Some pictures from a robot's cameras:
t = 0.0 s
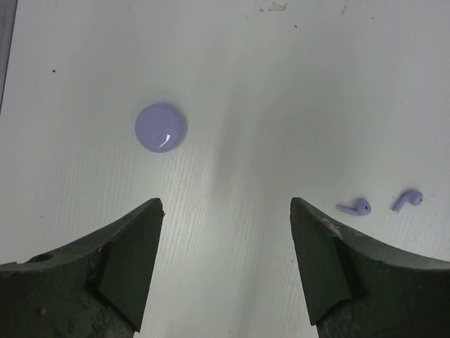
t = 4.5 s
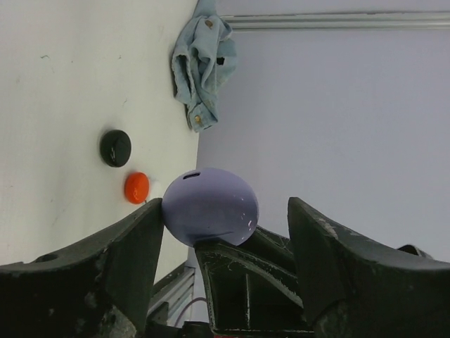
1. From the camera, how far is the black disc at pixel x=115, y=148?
34.2 cm
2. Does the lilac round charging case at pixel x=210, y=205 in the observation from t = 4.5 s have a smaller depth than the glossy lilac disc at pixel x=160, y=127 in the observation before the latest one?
yes
